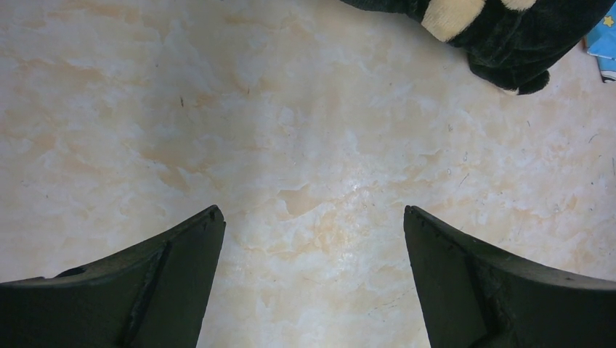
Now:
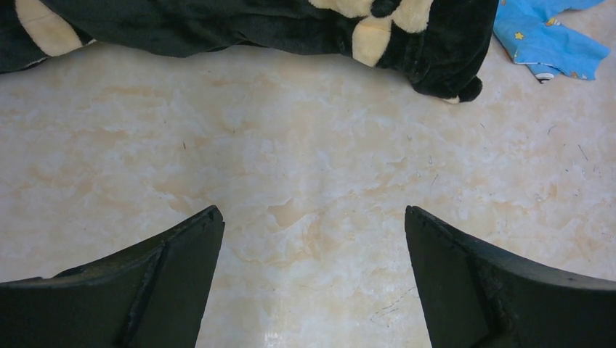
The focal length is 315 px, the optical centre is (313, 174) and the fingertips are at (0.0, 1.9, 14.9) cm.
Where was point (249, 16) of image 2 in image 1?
out of view
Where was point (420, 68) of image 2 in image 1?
[499, 55]
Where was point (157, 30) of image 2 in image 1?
out of view
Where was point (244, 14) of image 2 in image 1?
out of view
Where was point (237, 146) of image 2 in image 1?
[251, 111]
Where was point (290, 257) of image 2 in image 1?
[296, 248]
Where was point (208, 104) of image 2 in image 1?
[217, 47]
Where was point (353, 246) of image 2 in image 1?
[365, 242]
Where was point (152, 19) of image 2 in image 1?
out of view
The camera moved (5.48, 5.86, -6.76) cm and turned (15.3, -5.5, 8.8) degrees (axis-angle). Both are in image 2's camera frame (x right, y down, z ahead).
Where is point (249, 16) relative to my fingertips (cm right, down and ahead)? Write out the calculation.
Same point in image 1: out of view, so can't triangulate
Estimated depth: about 28.4 cm
Right of the camera: about -5.8 cm
Down from the camera: about -14.4 cm
From the fingertips = (right, down, depth) - fingertips = (-5.8, -14.4, 28.4) - (0.0, 1.9, 14.9) = (-5.8, -16.3, 13.5) cm
Would the fingertips close on that exact spot? no
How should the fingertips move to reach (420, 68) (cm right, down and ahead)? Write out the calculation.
Same point in image 1: (499, 55)
Lens distortion: small
With the camera's turn undone = (499, 55) rotated by (-15.3, 5.5, -8.8) degrees = (512, 112)
Shift in x = 512 - 420 = 92 px
Pixels from centre = 512 - 313 = 199 px
Depth = (focal length * move right - pixels from centre * move ahead) / shift = (315 * 5.48 - 199 * (-6.76)) / 92 = (1726.2 - (-1345.24)) / 92 = 3071.44 / 92 = 33.4 cm
Right of the camera = (x - centre x) * depth / focal length = (420 - 313) * 33.4 / 315 = 11.3 cm
Down from the camera = (y - centre y) * depth / focal length = (68 - 174) * 33.4 / 315 = -11.2 cm
From the fingertips = (right, down, depth) - fingertips = (11.3, -11.2, 33.4) - (0.0, 1.9, 14.9) = (11.3, -13.1, 18.5) cm
Would the fingertips close on that exact spot? no
